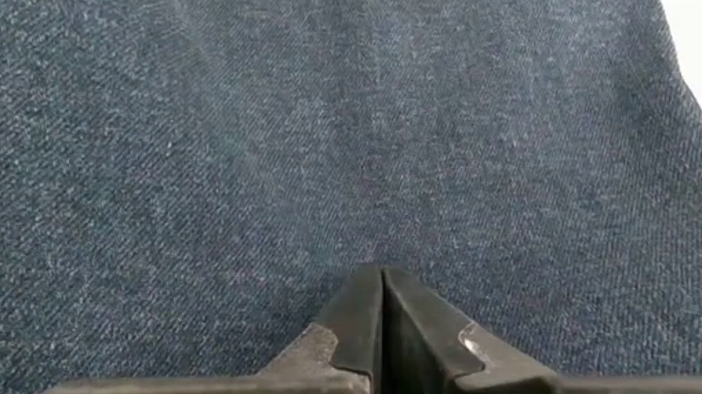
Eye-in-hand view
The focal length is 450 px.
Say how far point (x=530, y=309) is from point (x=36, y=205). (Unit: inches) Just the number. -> 4.8
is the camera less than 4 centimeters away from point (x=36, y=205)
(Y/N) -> N.
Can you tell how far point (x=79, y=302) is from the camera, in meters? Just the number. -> 0.092
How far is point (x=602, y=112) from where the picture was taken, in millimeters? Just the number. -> 153
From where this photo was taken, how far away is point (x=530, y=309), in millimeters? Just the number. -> 119
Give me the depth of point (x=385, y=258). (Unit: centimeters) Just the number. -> 11.9
